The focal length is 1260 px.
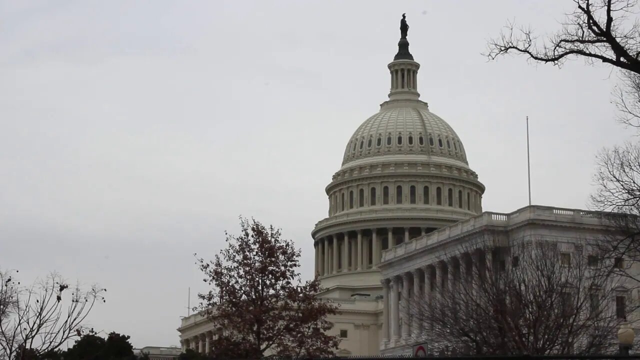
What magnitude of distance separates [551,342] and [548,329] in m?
1.52

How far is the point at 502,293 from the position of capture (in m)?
74.1

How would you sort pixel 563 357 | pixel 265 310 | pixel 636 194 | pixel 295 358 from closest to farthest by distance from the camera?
1. pixel 563 357
2. pixel 295 358
3. pixel 636 194
4. pixel 265 310

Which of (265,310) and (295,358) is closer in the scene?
(295,358)

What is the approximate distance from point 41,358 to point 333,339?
16810 millimetres

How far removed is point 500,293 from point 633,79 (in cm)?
2573

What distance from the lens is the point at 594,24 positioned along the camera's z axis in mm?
35281

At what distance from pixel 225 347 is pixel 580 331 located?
800 inches

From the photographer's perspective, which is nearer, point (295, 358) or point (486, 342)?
point (295, 358)

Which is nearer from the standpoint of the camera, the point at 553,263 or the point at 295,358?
the point at 295,358

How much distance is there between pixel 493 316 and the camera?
233 ft

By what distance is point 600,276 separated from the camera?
5281 centimetres

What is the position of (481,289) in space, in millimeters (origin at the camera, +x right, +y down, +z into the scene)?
(10024, 6792, 78625)

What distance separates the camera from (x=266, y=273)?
7081 cm

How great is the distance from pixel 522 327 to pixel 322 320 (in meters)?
12.3

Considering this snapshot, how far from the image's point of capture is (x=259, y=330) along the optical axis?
226 ft

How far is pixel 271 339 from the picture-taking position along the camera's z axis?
6812cm

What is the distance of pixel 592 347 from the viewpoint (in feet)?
222

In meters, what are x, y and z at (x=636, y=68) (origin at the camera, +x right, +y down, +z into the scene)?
(8.63, -3.05, 34.53)

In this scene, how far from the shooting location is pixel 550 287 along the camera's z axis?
7269 centimetres

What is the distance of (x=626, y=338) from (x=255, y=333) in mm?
26426

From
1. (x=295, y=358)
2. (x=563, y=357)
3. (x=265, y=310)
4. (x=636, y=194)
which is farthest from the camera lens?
(x=265, y=310)

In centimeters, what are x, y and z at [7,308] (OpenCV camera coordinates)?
(-1961, 804, 7931)
